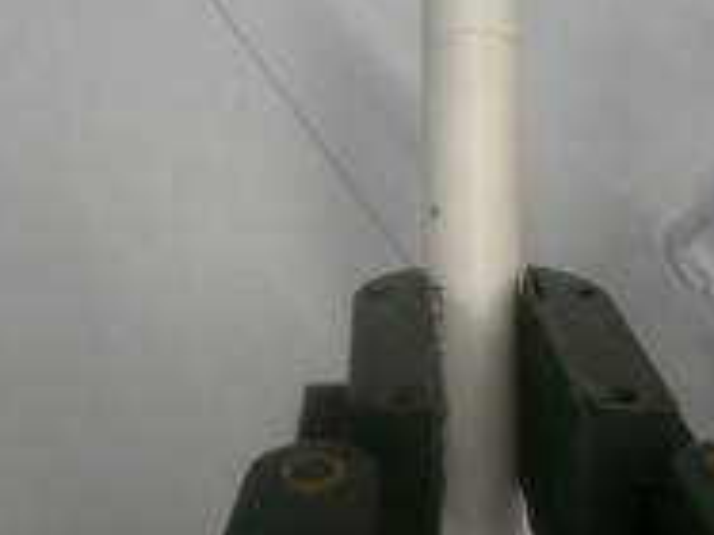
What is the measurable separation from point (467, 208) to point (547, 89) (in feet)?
0.23

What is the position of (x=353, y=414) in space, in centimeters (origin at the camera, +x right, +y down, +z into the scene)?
(0.0, 1.4, 7.7)

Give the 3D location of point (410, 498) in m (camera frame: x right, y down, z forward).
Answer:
(0.005, 0.021, 0.076)

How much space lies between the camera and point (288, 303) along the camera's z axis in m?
0.15

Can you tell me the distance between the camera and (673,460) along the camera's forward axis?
0.231 feet

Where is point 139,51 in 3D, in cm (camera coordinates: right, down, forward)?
(-4.4, -4.4, 17.4)

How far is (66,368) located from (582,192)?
10.0cm

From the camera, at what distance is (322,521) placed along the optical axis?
6.4cm

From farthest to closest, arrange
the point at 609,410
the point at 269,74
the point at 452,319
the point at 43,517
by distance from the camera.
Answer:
the point at 269,74 → the point at 43,517 → the point at 452,319 → the point at 609,410

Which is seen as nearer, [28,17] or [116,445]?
[116,445]

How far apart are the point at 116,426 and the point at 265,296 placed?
3.5 cm

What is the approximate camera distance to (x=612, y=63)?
0.17 m

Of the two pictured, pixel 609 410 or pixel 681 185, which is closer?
pixel 609 410

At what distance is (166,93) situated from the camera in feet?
0.56

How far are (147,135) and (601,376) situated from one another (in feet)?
0.38

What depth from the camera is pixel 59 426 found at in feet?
0.48

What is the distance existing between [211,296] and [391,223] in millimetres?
36

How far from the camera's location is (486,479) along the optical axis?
0.10 m

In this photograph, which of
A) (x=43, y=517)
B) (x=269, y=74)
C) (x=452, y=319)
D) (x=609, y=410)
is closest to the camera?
(x=609, y=410)

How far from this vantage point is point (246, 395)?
5.80 inches

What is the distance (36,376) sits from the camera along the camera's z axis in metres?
0.15

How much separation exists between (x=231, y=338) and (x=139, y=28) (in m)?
0.07

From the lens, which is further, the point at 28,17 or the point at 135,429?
the point at 28,17
